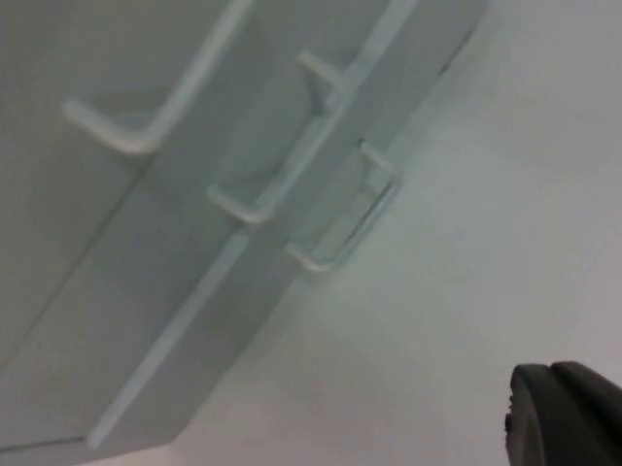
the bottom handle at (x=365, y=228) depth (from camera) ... 34.8 cm
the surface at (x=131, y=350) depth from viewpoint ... 25.5 cm
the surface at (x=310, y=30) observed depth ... 22.0 cm
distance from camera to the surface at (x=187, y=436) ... 35.1 cm
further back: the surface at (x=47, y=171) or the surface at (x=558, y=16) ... the surface at (x=558, y=16)
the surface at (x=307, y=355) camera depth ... 34.2 cm
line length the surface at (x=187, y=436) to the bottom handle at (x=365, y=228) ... 16.1 cm
